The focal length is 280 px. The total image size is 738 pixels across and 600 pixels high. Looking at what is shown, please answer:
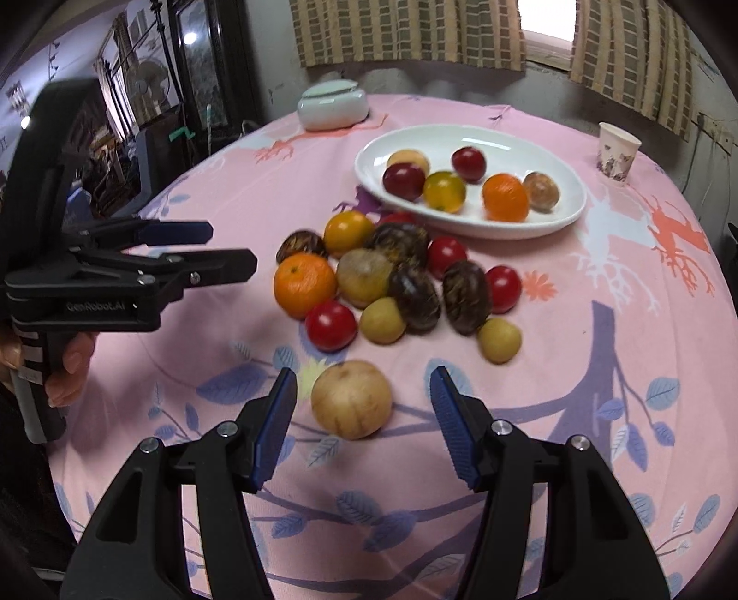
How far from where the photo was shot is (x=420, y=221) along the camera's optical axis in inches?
8.60

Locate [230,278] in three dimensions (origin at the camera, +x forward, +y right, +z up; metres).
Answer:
(0.136, -0.070, 0.012)

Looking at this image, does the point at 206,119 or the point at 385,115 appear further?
the point at 206,119

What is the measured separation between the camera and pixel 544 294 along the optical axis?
0.606ft

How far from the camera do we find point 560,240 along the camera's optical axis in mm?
218

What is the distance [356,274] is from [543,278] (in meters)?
0.148

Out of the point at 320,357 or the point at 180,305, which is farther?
the point at 180,305

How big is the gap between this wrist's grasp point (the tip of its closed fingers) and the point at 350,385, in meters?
0.009

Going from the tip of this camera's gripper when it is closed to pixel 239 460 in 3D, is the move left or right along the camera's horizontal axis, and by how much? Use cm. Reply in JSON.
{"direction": "left", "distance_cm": 3.7}

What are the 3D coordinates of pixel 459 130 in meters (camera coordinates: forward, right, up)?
(0.334, 0.134, 0.243)

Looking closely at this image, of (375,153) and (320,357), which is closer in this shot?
(320,357)

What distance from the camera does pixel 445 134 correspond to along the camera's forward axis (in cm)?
33.8

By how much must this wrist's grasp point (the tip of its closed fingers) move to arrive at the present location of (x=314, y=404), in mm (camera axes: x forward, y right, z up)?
(6, -26, -15)

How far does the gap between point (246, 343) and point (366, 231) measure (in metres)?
0.124

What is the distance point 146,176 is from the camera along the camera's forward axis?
136.9cm

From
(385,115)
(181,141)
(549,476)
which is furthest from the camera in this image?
(181,141)

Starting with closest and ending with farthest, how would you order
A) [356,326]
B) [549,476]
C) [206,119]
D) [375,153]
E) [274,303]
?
[549,476] < [356,326] < [274,303] < [375,153] < [206,119]

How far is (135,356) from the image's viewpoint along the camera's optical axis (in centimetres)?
19.2

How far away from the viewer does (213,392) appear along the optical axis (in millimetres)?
168

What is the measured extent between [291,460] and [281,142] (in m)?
0.505

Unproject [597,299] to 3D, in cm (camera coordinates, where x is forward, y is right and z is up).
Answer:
(17.2, 18.7, 0.2)

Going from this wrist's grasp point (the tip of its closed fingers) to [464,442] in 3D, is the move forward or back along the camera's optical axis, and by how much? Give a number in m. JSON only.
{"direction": "back", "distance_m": 0.053}

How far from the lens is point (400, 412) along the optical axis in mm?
151

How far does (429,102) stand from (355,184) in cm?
41.1

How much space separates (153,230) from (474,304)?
21.3 centimetres

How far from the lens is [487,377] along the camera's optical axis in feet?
0.508

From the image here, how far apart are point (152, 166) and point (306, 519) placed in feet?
6.856
